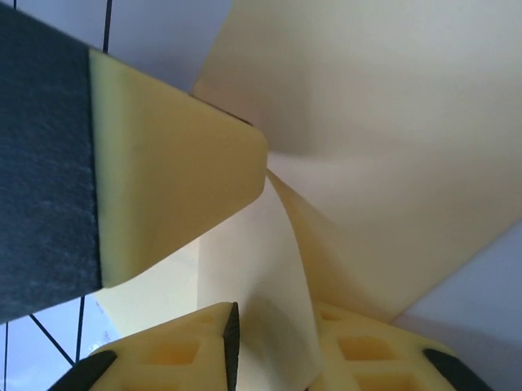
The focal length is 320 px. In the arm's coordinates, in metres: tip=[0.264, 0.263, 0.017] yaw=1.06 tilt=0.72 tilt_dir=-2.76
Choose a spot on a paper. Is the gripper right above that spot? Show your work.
Paper: at (391, 121)
Where the gripper would land: (267, 317)
Gap right in the image ≈ 0.032 m
Gap up in the image ≈ 0.053 m
Image right, in the arm's axes = (cos(yaw), sin(yaw)) = (cos(1.06), sin(1.06)) = (0.489, 0.872)
Image up, in the arm's axes = (-sin(yaw), cos(yaw)) = (-0.872, 0.489)
Move = gap right × image right + gap up × image up = 0.032 × (0.489, 0.872) + 0.053 × (-0.872, 0.489) = (-0.031, 0.054) m
Goal = tip + move = (0.264, 0.263) + (-0.031, 0.054) = (0.233, 0.317) m
Distance to move = √((-0.031)² + 0.054²) = 0.062 m
Lined up (within 0.02 m)? 0.062 ≥ 0.02, so no
